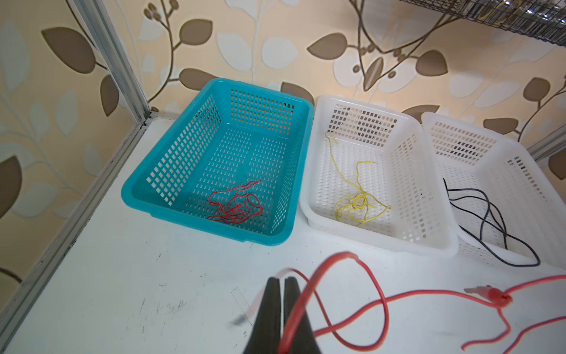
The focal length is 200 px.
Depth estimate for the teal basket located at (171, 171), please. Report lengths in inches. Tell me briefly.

Its depth is about 14.6 in.

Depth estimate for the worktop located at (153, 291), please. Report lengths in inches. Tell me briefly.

Its depth is about 12.3 in.

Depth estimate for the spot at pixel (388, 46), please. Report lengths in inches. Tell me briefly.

Its depth is about 16.6 in.

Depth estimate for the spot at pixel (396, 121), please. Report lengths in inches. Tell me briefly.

Its depth is about 20.0 in.

